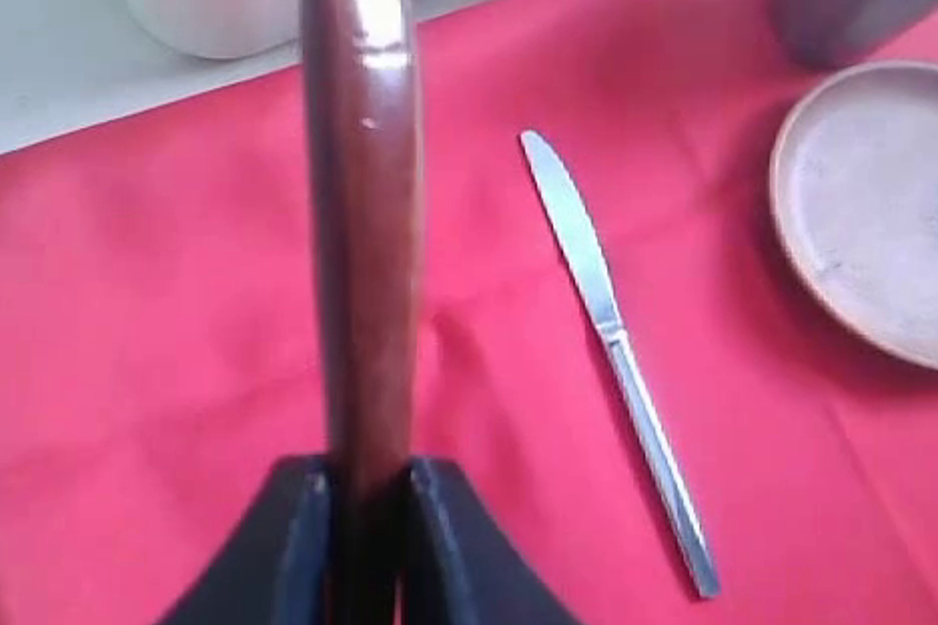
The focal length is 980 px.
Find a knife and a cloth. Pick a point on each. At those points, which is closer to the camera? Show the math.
Knife: at (572, 225), depth ≈ 43.9 cm
Cloth: at (95, 291), depth ≈ 39.7 cm
Comparison: 39.7 < 43.9
Closer to the camera: cloth
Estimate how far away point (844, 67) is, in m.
0.48
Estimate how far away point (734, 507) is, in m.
0.40
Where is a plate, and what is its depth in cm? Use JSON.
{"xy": [892, 159], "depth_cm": 45.9}
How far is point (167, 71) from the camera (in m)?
0.45
